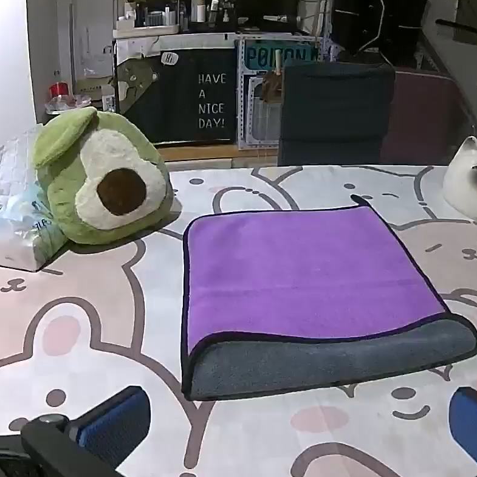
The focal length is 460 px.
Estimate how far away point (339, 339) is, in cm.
43.6
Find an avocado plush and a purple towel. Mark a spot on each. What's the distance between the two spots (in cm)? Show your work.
Avocado plush: at (103, 177), depth ~ 53.0 cm
Purple towel: at (295, 301), depth ~ 49.6 cm
Difference in the image plane ~ 29.0 cm
Depth difference = 53.0 - 49.6 = 3.4 cm
Total distance = sqrt(difference in the image plane**2 + depth difference**2) = sqrt(29.0**2 + 3.4**2) = 29.2 cm
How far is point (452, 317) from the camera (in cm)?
45.8
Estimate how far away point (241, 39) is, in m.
1.920
